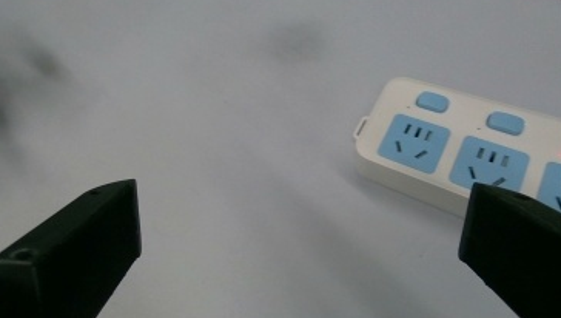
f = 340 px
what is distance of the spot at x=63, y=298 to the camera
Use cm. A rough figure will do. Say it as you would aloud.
six centimetres
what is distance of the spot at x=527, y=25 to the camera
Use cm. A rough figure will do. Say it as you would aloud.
twenty-seven centimetres
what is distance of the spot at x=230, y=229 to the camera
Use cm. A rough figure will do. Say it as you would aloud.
twenty-three centimetres
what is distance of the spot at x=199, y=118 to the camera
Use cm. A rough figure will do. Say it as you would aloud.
twenty-eight centimetres
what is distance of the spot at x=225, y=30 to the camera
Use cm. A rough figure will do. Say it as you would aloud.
thirty-three centimetres
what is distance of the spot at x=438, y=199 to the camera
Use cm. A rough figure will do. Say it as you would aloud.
twenty centimetres
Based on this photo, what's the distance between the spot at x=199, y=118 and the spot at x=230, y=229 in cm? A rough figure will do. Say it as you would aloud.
ten centimetres
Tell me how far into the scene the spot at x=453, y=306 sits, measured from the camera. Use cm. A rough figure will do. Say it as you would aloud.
eighteen centimetres
